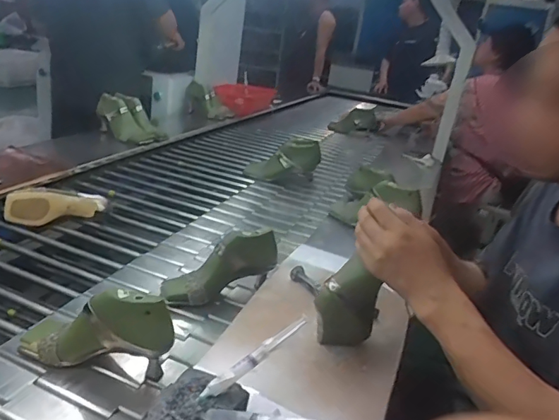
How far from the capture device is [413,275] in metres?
0.62

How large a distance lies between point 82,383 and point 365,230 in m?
0.45

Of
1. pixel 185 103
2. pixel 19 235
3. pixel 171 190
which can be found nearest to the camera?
pixel 19 235

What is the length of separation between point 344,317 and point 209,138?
1.58 metres

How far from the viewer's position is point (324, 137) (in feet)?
9.42

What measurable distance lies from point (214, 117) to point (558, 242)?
1.85 metres

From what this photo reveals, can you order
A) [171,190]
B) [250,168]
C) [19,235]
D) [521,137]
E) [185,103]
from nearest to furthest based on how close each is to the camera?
[521,137], [19,235], [171,190], [250,168], [185,103]

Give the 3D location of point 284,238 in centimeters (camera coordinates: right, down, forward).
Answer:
(1.3, 7.1, 122.5)

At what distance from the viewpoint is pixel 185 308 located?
877 millimetres

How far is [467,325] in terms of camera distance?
611 mm

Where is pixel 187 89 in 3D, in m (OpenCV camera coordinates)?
(-0.459, -0.600, 2.421)

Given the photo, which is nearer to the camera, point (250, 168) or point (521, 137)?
point (521, 137)

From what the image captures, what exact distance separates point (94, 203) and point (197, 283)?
1.347 feet

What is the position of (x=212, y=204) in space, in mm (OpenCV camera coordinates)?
(-191, -15, 1395)

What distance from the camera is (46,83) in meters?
2.55

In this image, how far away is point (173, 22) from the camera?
236.9 cm

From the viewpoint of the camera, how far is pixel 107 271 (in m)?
0.98

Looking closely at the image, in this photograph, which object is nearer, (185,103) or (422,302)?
(422,302)

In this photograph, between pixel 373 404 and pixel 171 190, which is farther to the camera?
pixel 171 190

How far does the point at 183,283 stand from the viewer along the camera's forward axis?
889 mm

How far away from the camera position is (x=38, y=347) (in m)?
0.68

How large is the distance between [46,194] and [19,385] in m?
0.55

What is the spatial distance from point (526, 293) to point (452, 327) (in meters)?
0.21
